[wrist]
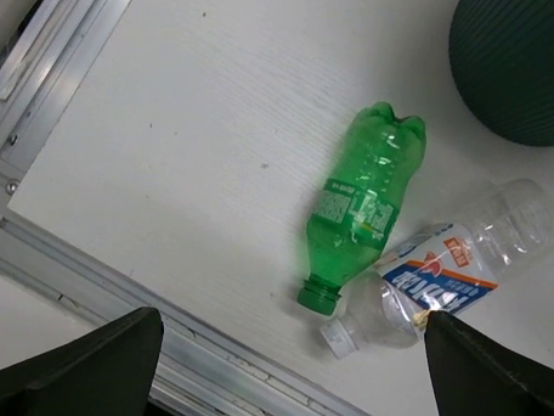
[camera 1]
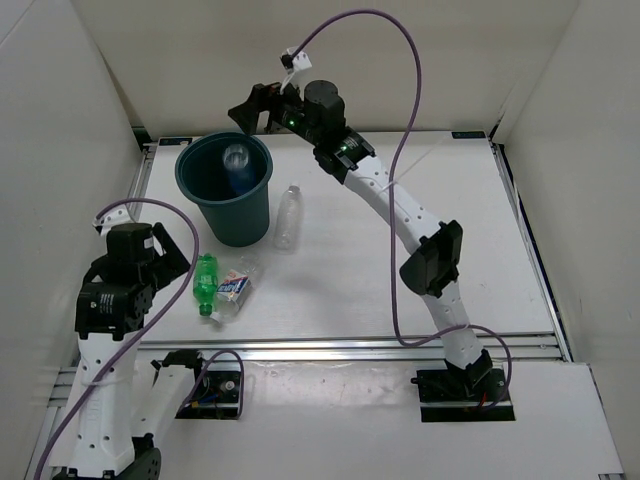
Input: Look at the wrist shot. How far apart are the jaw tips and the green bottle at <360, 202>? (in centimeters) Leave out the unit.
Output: 20.1
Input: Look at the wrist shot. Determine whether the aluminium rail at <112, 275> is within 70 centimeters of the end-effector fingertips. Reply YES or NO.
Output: YES
